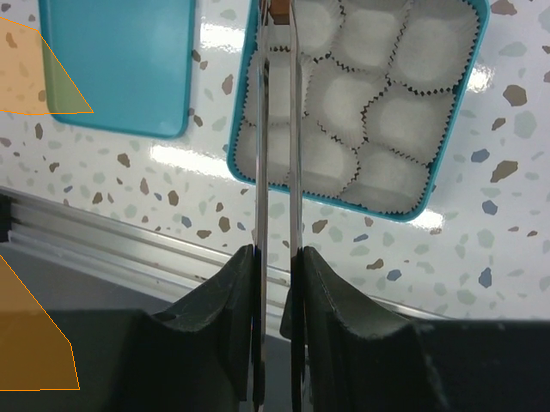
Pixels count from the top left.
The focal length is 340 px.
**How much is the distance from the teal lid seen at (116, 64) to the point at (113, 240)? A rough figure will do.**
roughly 9 inches

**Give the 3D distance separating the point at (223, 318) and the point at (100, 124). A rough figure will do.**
It comes to 16 inches.

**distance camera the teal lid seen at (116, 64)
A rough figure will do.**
About 15 inches from the camera.

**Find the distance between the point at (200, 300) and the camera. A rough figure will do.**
It's roughly 3 inches from the lens.

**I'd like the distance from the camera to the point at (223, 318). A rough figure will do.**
Depth: 3 inches.

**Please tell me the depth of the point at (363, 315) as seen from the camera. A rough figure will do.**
The camera is 3 inches from the point at (363, 315).

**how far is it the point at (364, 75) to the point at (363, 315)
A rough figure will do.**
That's roughly 11 inches.

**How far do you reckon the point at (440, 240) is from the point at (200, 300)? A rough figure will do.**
Estimated: 12 inches.

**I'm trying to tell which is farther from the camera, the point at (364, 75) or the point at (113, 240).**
Probably the point at (113, 240).

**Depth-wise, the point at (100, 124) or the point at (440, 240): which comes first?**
The point at (440, 240), it seems.

